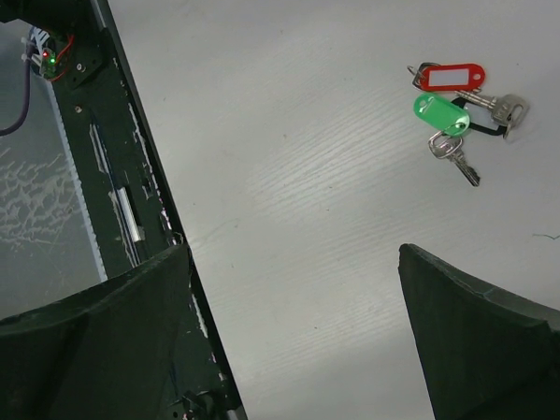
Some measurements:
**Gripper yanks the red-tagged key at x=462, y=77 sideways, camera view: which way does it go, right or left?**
Left.

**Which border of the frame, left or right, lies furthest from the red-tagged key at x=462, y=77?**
Left.

